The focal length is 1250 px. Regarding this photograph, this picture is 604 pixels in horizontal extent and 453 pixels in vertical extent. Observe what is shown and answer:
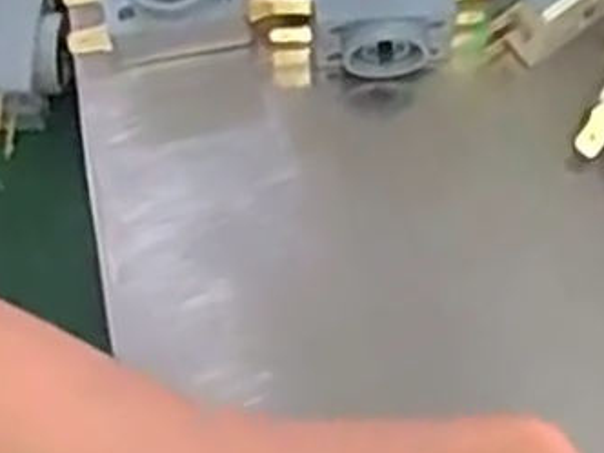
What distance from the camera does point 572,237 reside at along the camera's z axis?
0.32 metres

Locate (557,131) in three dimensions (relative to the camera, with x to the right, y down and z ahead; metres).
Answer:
(0.068, -0.025, 0.330)

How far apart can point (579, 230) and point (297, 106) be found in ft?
0.27

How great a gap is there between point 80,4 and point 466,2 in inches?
4.12

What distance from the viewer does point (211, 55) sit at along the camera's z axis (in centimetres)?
34.2

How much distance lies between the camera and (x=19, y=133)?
35.8cm

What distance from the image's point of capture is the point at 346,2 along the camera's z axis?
0.32m

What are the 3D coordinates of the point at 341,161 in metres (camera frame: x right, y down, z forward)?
(0.010, -0.017, 0.332)

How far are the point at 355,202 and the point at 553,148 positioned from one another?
5.5 cm

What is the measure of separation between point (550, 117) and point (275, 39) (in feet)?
0.25

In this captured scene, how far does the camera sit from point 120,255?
0.32 m

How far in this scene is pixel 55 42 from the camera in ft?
1.13

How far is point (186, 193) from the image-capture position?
325 mm

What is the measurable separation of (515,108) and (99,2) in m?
0.12

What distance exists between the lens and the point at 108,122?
0.33m

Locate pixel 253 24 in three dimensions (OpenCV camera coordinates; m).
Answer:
(-0.013, -0.054, 0.335)

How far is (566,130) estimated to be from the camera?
32.9cm
